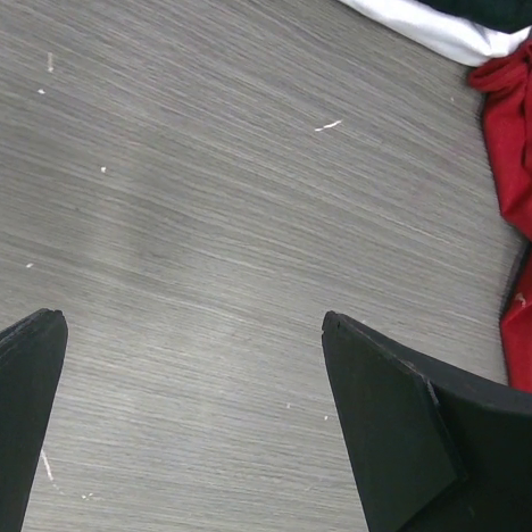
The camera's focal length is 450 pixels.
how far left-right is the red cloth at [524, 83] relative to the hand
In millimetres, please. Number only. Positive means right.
240
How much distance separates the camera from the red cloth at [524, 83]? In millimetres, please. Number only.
322
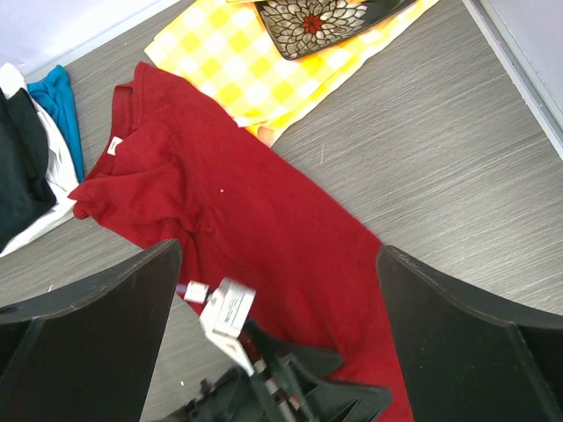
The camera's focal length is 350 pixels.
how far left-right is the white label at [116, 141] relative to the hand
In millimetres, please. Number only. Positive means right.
-230
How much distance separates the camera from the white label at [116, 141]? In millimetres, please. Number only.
476
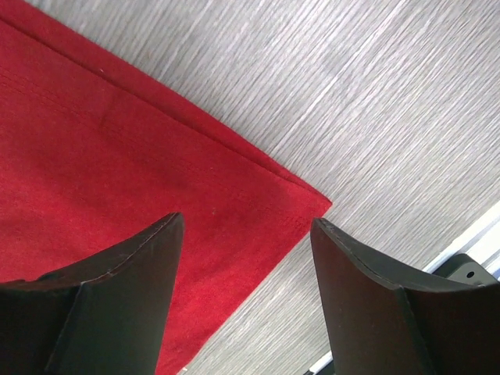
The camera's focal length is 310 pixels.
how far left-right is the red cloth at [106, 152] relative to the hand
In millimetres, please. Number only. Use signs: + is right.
-69
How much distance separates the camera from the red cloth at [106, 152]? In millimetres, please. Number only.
151
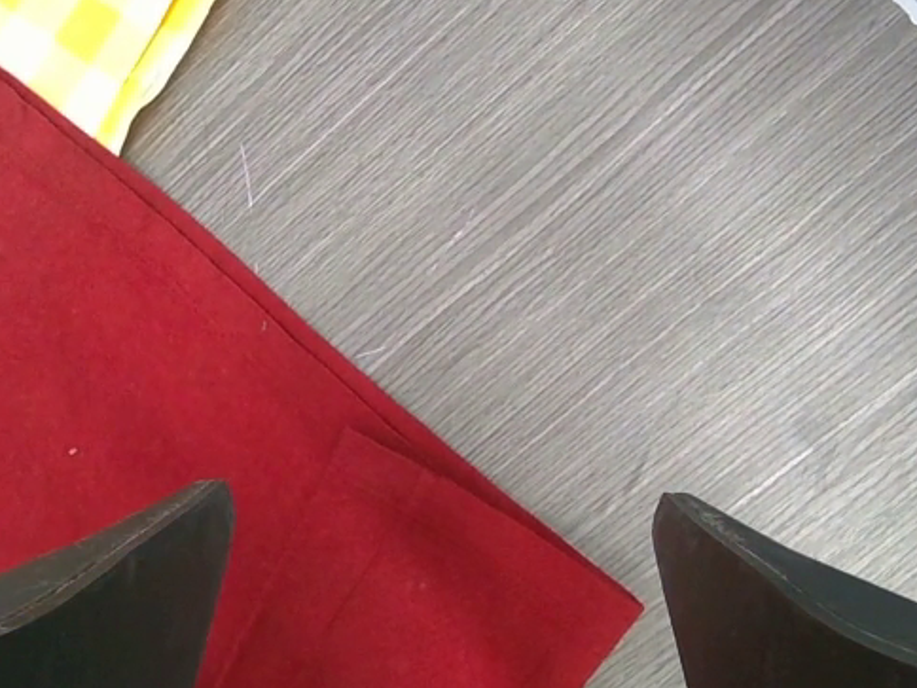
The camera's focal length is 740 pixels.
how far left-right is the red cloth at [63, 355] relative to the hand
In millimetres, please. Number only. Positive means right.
-169
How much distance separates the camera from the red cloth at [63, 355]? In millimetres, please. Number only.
325
